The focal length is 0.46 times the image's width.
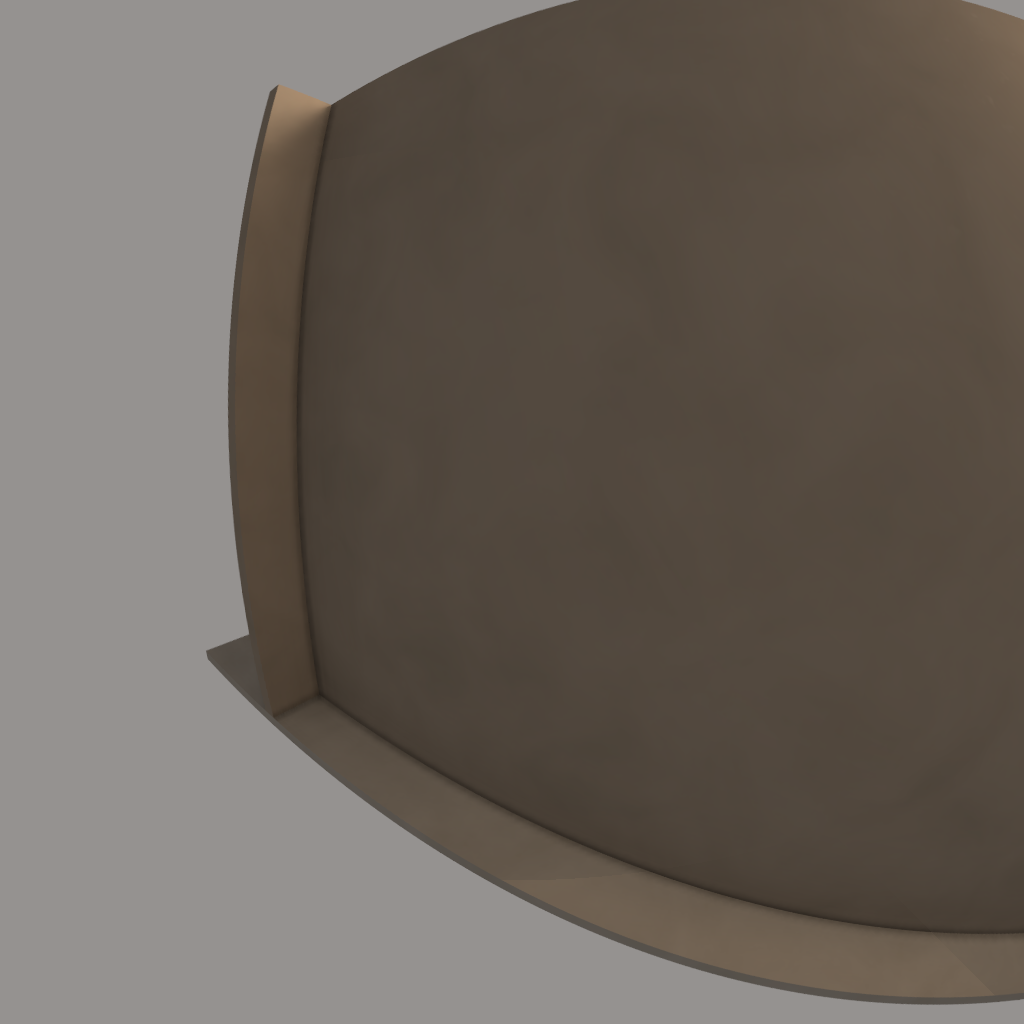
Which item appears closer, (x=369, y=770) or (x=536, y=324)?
(x=536, y=324)

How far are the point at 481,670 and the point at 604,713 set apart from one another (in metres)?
0.36

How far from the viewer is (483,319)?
101.6 centimetres

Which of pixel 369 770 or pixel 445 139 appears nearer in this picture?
pixel 445 139

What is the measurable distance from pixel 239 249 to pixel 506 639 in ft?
4.74

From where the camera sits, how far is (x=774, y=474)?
0.75 m

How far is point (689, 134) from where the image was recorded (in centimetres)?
67.6

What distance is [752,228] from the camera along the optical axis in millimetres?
671

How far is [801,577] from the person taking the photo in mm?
749

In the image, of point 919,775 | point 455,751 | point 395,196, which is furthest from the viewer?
point 455,751

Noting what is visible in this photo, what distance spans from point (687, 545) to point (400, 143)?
4.369 ft

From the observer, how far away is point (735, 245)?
697 mm

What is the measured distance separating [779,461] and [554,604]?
0.58 m

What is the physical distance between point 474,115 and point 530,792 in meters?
1.89

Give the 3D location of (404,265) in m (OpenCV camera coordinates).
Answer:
(-0.287, -0.658, 1.112)

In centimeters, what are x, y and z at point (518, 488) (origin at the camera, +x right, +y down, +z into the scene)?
(1.5, -5.3, 104.9)

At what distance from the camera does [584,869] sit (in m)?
1.06

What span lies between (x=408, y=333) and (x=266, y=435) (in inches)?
24.91

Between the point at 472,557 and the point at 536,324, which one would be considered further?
the point at 472,557

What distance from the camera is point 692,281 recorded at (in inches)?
29.83

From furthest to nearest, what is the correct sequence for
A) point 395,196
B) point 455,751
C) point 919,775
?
point 455,751
point 395,196
point 919,775

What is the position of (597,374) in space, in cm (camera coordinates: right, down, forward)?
(17.1, -27.4, 89.9)

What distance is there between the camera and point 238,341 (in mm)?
1223
